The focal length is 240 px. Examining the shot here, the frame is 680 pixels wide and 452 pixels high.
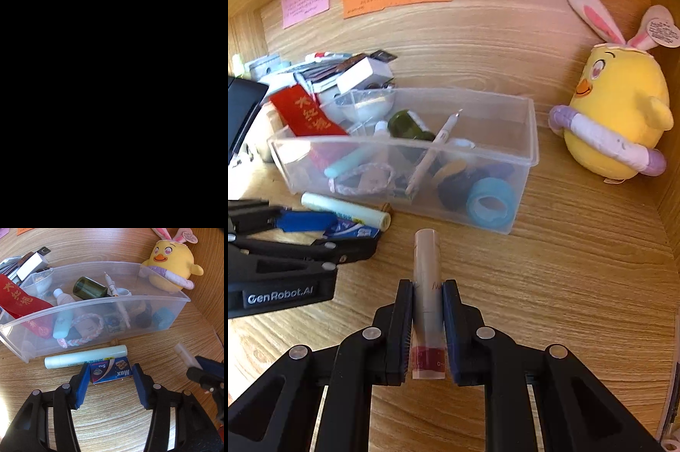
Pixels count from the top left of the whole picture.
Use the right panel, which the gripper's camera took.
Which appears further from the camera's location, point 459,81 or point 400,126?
point 459,81

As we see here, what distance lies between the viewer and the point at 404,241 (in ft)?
0.619

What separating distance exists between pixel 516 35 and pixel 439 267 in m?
0.352

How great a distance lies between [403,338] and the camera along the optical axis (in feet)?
0.245

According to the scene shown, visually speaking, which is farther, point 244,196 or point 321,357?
point 244,196

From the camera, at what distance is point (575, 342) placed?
128 mm

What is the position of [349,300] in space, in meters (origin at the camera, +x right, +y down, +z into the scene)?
(-0.072, 0.052, 0.149)

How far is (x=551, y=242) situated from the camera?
0.189 meters

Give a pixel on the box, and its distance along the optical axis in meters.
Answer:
[351, 230], 0.186 meters

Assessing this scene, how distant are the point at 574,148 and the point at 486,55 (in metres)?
0.203

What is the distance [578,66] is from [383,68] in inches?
12.47

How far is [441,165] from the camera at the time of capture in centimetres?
16.0

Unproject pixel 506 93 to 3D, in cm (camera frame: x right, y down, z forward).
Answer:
(9.0, -21.4, 33.6)

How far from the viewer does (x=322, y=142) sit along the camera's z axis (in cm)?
16.9

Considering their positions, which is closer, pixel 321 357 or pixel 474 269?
pixel 321 357

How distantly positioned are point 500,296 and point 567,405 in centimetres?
11.0

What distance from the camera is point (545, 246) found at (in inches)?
7.29

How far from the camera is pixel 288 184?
0.223 meters
